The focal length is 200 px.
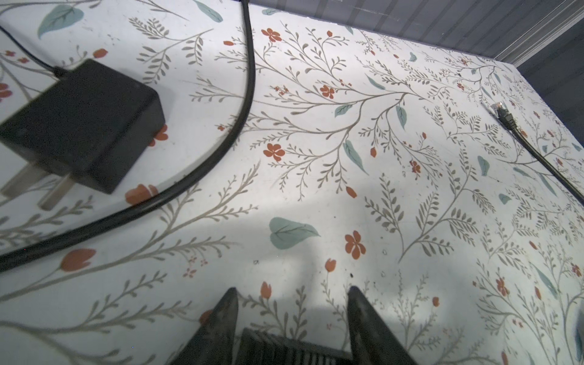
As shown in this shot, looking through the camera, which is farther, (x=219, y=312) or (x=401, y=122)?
(x=401, y=122)

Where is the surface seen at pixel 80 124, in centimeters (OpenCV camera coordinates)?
(-8.9, -2.3, 8.6)

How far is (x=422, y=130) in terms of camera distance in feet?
0.736

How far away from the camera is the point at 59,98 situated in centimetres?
8.7

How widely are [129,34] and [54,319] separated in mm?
161

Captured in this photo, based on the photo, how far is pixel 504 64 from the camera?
0.450 metres

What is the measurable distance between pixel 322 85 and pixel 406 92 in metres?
0.122

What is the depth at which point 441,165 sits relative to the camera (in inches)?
8.29

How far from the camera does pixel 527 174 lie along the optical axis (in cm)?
27.1

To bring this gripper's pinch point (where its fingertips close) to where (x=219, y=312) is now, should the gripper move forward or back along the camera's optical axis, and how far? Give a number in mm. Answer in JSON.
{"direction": "back", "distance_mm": 18}

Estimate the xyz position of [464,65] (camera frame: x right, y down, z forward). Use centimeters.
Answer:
(29.9, -18.9, 35.6)

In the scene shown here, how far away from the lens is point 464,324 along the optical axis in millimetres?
143

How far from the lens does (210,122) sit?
137 mm

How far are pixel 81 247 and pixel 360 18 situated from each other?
38.9 cm

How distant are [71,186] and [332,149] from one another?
0.156 metres

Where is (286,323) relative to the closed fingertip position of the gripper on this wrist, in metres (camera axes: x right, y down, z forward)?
(-0.002, 0.017, 0.011)

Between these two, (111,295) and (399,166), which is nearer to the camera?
(111,295)

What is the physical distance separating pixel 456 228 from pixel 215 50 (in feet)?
0.815

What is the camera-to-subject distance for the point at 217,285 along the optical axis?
0.102m

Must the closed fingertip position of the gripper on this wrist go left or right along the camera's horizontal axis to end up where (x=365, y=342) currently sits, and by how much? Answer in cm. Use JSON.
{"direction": "right", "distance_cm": 2.6}

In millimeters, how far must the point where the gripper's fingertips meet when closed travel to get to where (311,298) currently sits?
26

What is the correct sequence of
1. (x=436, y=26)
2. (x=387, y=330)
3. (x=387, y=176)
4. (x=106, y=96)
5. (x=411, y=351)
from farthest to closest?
(x=436, y=26), (x=387, y=176), (x=411, y=351), (x=106, y=96), (x=387, y=330)

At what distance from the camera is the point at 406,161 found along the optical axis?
194 mm

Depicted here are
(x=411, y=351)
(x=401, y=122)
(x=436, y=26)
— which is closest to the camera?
(x=411, y=351)

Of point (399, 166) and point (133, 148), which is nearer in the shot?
point (133, 148)

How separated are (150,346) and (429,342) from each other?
0.506 feet

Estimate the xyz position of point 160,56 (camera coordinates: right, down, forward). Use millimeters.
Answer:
(-93, -83, 145)
